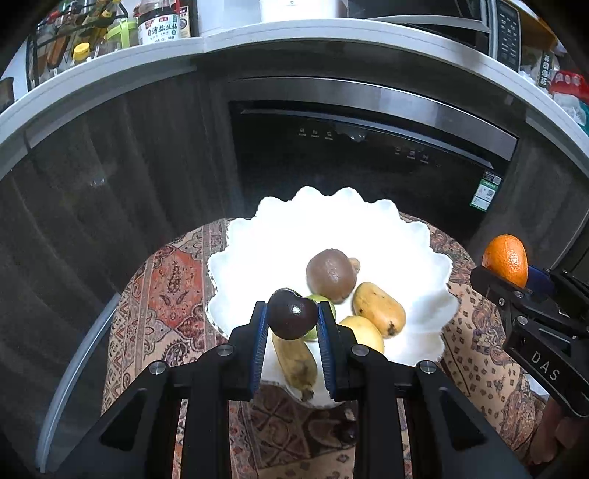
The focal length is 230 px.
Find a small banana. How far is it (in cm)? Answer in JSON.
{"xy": [295, 358], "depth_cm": 18.2}
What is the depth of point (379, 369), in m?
0.063
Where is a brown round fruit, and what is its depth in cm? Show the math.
Pixel: (330, 270)
Endpoints: (308, 263), (354, 284)
Span in pixels = sqrt((354 - 308)^2 + (284 - 263)^2) = 51 px
Actual span: about 6.0 cm
Distance from the camera = focal length * actual span / span in pixels = 230 * 6.0 / 51 = 27.1 cm
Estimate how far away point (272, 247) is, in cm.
30.5
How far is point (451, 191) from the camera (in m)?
0.357
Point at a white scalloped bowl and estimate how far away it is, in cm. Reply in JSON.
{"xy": [267, 255], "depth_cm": 29.7}
